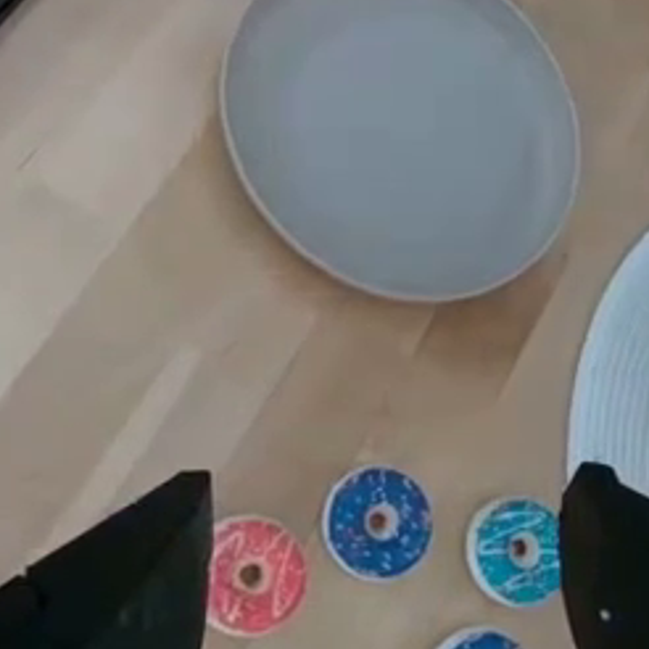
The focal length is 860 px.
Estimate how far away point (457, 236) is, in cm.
42.5
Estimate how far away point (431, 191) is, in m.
0.43
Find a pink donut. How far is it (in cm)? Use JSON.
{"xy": [257, 589], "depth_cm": 35.1}
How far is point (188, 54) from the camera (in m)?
0.41
